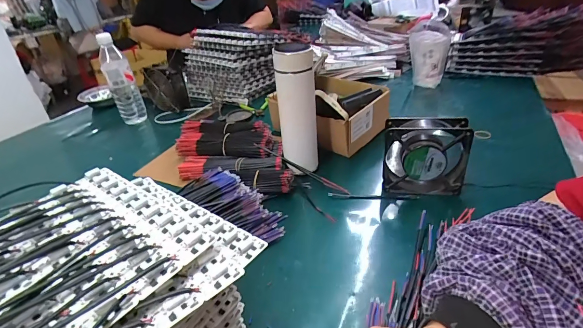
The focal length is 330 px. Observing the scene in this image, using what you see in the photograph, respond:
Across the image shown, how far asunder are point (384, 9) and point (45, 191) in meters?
1.457

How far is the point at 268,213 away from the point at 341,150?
218 mm

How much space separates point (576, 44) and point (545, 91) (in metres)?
0.372

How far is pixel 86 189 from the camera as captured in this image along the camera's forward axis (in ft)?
1.110

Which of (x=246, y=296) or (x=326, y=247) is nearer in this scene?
(x=246, y=296)

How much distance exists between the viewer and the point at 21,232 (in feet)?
0.935

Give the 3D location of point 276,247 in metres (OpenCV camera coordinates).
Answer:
(-0.021, 0.118, 0.467)

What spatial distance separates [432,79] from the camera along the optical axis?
0.928m

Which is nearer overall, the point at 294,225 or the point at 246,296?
the point at 246,296

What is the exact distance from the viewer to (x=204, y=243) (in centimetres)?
25.8

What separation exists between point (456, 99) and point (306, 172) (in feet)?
1.750

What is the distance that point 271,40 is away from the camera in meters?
0.925

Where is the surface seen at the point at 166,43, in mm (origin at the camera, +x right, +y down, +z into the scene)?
(-511, -496, 1354)

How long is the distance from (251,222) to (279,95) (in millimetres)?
210

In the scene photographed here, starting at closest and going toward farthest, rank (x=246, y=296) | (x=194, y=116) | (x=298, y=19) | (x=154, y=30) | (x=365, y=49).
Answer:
(x=246, y=296) < (x=194, y=116) < (x=365, y=49) < (x=154, y=30) < (x=298, y=19)

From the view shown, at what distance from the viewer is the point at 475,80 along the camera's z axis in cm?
94.4

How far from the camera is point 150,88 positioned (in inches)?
35.68

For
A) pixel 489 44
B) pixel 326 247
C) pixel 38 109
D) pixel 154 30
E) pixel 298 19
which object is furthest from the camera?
pixel 298 19

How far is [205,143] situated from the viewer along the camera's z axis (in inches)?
25.80

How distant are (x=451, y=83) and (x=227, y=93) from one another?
25.54 inches

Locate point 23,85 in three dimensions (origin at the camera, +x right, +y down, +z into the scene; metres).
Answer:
(-1.208, -0.353, 1.486)

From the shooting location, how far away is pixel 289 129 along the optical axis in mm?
574

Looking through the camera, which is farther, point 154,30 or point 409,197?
point 154,30
